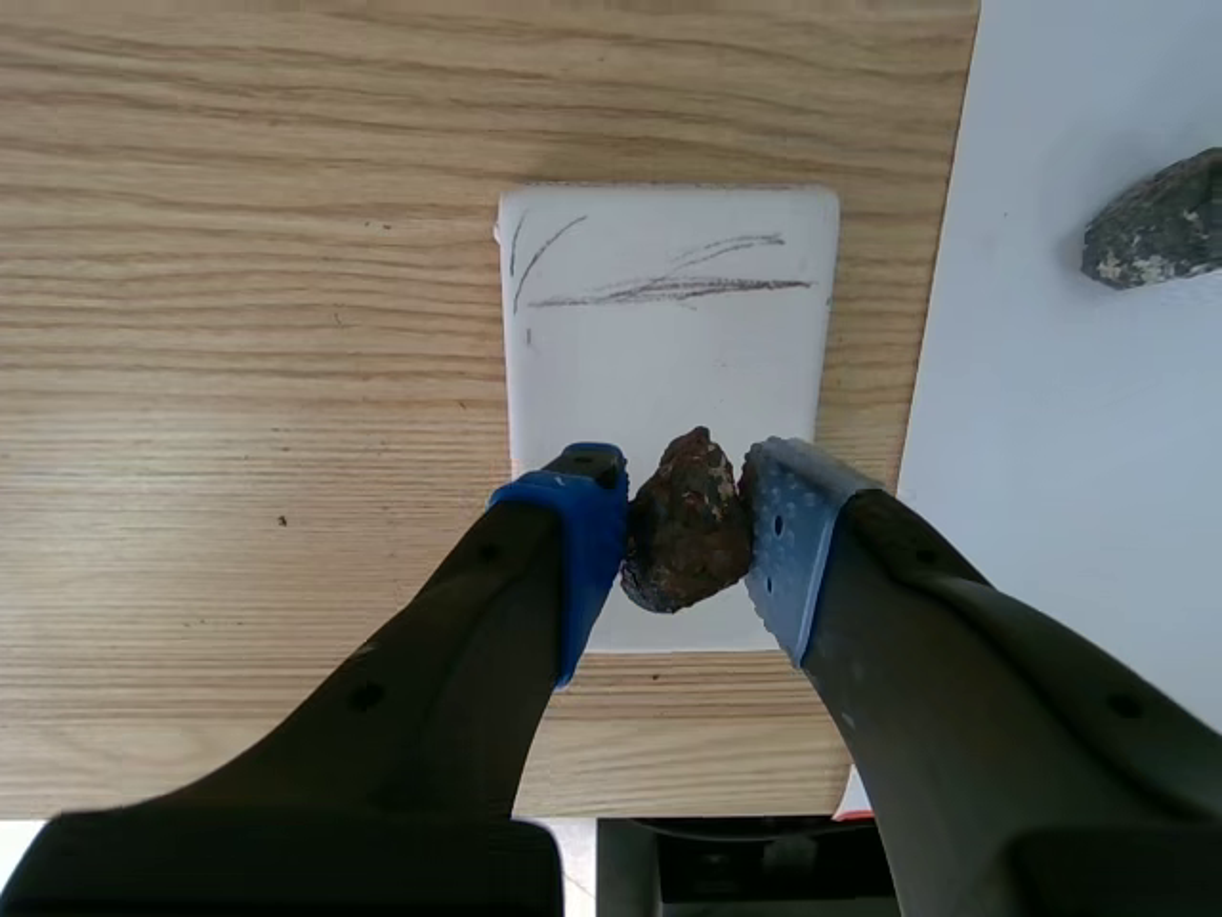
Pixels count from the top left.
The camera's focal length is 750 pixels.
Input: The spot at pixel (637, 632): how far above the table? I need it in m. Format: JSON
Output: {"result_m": 0.015}
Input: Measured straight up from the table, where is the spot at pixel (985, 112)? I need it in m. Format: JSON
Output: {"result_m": 0.000}
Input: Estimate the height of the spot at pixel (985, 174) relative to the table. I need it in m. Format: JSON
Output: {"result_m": 0.000}
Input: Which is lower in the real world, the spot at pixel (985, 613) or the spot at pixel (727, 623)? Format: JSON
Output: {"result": "spot at pixel (727, 623)"}
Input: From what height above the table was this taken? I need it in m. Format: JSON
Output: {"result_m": 0.156}
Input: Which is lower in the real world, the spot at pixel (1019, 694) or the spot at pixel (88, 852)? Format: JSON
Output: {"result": "spot at pixel (1019, 694)"}
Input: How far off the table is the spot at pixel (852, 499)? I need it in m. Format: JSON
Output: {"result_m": 0.061}
